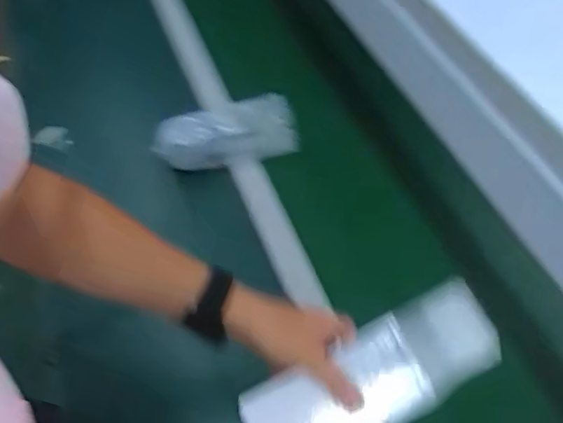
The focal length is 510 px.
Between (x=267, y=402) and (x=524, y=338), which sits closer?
(x=267, y=402)

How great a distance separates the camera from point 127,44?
1.146 m

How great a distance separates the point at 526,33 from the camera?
0.379 m

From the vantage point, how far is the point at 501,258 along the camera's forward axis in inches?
28.17

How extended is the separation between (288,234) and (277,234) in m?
0.016

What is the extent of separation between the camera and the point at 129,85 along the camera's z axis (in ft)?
3.965

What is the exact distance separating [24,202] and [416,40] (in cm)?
30.0

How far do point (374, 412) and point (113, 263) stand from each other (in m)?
0.259

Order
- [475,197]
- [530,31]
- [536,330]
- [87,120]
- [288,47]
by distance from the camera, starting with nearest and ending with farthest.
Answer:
[530,31] → [536,330] → [475,197] → [288,47] → [87,120]

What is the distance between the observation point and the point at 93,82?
124.0cm

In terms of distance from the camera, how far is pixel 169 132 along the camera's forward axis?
0.763 metres

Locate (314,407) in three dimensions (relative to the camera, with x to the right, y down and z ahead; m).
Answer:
(0.029, 0.175, 0.458)

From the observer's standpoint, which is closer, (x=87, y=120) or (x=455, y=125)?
(x=455, y=125)

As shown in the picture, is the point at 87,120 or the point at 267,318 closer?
the point at 267,318

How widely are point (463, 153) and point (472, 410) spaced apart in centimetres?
55.9

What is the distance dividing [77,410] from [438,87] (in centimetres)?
50.4

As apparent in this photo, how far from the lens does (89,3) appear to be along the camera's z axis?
1.165 meters

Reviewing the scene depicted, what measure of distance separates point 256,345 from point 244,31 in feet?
3.543

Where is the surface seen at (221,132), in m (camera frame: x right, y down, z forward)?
(-0.090, -0.119, 0.771)

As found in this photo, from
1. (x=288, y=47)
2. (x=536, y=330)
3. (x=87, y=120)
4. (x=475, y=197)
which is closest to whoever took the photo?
(x=536, y=330)

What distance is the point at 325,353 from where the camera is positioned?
1.521 ft

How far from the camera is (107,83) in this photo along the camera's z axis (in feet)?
4.023

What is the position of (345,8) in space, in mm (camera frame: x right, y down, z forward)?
(41, -130, 329)
